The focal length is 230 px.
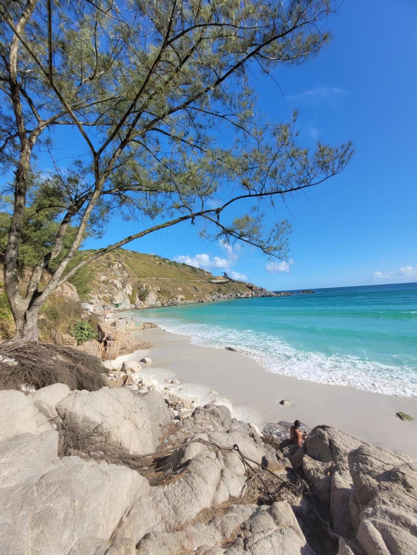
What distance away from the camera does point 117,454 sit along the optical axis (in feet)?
7.32

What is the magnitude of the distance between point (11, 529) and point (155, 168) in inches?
178

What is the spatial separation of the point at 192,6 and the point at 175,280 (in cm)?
7462

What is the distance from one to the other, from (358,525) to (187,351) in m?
9.38

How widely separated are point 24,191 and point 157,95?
2386 mm

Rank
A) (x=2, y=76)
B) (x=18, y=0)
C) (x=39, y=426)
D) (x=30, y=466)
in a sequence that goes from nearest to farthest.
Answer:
(x=30, y=466)
(x=39, y=426)
(x=18, y=0)
(x=2, y=76)

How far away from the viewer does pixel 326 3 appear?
258 cm

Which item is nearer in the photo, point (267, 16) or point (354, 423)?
point (267, 16)

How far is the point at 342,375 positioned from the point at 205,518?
7.18m

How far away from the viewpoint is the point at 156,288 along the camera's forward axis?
202 ft

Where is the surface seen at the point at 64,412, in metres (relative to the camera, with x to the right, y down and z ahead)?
(-1.47, 1.38, 2.32)

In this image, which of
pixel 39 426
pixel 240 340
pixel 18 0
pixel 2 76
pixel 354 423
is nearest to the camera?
pixel 39 426

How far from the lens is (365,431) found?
179 inches

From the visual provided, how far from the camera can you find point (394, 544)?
1315 millimetres

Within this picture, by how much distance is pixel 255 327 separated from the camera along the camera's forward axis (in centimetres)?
1811

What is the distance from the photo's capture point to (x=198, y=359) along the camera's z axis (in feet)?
30.9

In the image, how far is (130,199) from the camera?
15.4 ft

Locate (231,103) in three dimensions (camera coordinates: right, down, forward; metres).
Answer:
(0.37, -2.81, 3.69)

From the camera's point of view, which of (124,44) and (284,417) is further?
(284,417)

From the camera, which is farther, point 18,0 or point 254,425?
point 254,425

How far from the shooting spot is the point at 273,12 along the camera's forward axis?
2.75 meters

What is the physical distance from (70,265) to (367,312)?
88.7ft

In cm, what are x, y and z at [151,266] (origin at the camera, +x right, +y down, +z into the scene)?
(-1946, -363, 7825)
